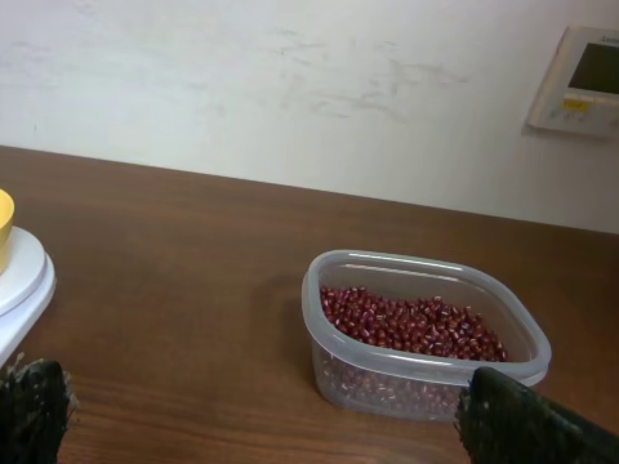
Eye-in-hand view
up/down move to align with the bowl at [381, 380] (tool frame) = down: 12.4 cm
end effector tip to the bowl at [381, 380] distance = 19.1 cm
